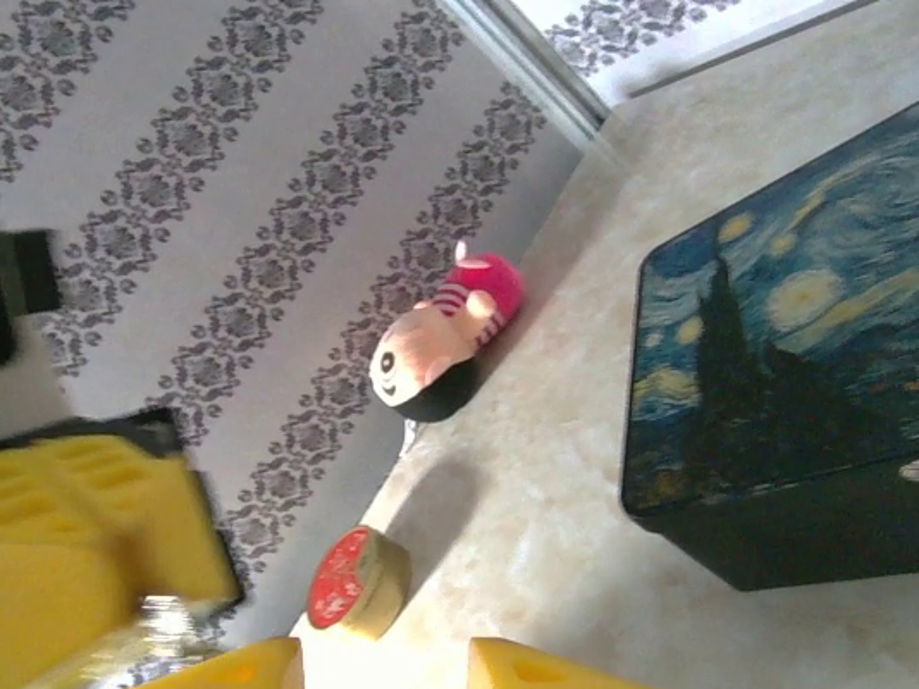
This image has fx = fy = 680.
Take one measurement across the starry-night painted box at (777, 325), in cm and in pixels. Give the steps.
Real span ≈ 19.7 cm
Endpoints: (777, 181), (777, 586)
Apparent span = 586 − 181 = 405 px
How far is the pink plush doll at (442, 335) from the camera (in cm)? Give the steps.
Real span ≈ 17.0 cm
Endpoints: (401, 413), (485, 255)
Apparent span = √((485 − 401)² + (413 − 255)²) = 179 px
Distance = focal length × real span ÷ apparent span = 680 × 17.0 ÷ 179 = 64.6 cm
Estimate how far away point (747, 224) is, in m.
0.337
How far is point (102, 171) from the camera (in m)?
0.623
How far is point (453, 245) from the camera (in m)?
0.767
